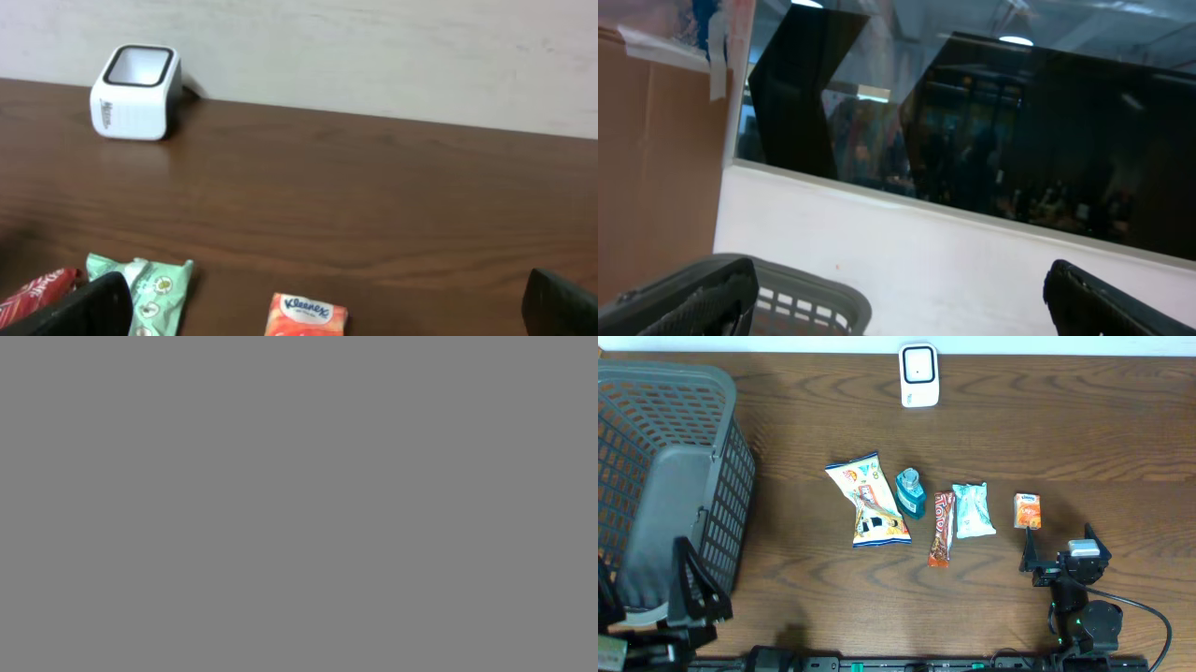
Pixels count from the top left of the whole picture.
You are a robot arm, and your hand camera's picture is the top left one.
Distance of the white scanner near x=134, y=93 from the gripper fingertips? -> 0.431 metres
